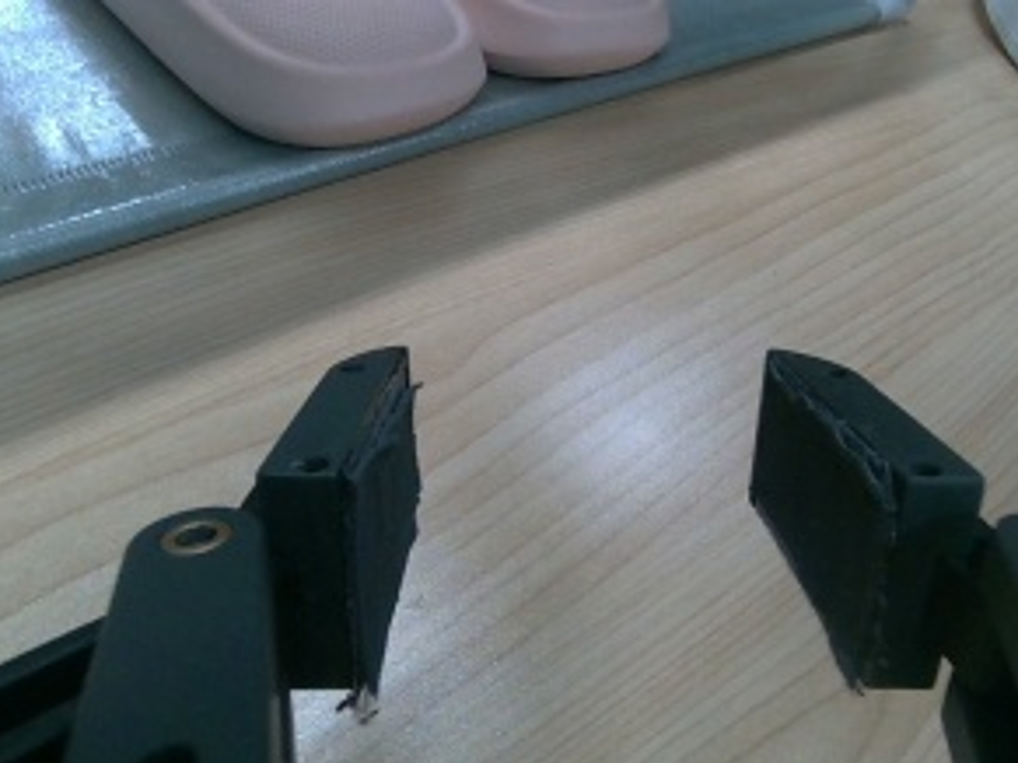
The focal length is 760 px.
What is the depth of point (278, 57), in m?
0.202
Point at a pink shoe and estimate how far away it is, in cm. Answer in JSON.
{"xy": [323, 71], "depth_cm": 20.5}
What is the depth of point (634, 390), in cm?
21.2
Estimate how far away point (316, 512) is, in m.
0.079
